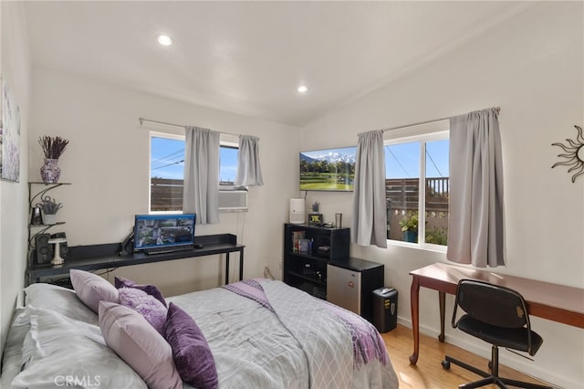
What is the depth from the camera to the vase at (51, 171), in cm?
234.8
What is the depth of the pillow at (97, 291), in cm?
157.0
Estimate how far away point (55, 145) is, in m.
2.41
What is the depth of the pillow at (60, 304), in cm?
148.2
